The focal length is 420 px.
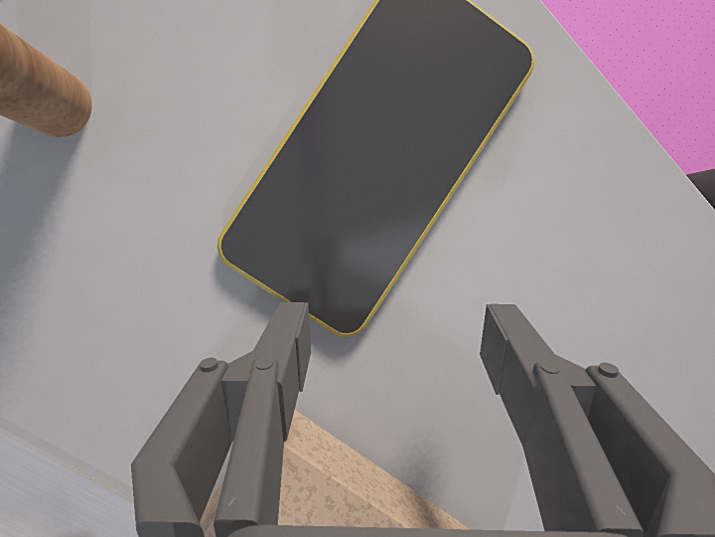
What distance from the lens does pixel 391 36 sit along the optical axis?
6.82 inches

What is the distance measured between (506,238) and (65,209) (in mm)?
191

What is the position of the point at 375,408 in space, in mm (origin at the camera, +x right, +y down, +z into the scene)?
(8, 63, 188)

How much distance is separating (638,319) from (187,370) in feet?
0.68

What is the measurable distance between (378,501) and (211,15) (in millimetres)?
206

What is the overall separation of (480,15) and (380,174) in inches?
3.12

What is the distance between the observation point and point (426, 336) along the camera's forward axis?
18.8cm

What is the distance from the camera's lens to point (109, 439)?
0.586 ft

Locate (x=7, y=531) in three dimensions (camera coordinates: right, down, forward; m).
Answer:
(-0.146, 0.110, 0.174)

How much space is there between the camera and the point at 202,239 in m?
0.18

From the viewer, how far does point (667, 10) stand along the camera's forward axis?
0.94 m

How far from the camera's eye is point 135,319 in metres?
0.18

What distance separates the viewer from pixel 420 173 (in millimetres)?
177

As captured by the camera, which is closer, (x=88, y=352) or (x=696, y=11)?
(x=88, y=352)

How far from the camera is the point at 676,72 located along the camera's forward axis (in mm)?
948

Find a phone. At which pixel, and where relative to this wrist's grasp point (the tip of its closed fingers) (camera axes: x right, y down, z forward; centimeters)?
[375, 157], offset (-0.6, -6.9, 2.2)

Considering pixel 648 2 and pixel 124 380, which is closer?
pixel 124 380

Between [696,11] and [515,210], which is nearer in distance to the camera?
[515,210]
